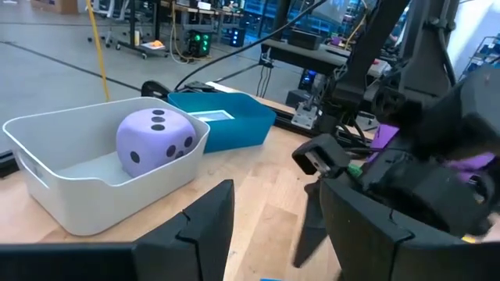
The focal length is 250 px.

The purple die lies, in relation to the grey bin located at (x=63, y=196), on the right side of it in the image.
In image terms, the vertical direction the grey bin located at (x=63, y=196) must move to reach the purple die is up.
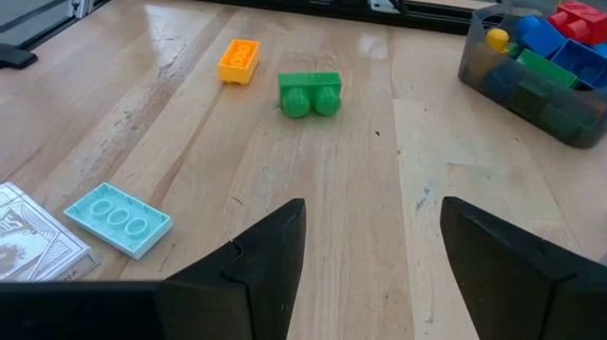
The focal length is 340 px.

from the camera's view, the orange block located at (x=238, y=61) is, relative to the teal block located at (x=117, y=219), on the right.
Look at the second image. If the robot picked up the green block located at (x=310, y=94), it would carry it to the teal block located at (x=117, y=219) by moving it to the left in the frame.
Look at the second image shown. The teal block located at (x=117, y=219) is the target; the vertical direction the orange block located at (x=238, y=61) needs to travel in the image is down.
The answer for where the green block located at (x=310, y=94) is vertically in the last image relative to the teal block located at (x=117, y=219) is up.
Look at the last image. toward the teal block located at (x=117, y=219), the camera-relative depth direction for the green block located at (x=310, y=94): closer
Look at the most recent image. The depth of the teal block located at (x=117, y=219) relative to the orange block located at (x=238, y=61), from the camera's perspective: closer.
